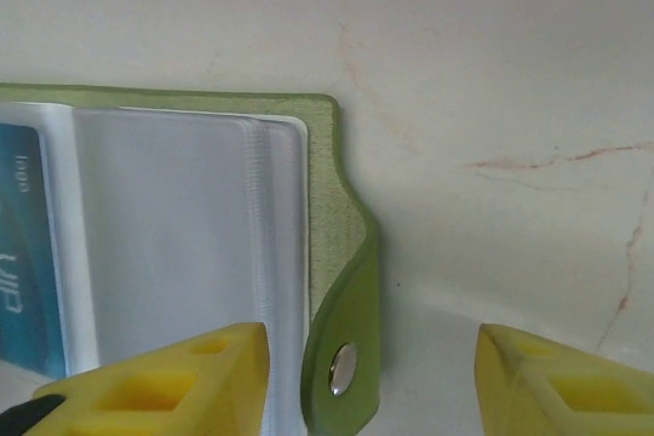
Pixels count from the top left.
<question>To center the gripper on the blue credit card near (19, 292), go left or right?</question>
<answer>Left</answer>
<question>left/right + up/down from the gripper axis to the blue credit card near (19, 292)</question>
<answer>Left 117 mm, down 33 mm</answer>
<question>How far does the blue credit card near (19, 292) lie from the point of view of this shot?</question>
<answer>Around 157 mm</answer>
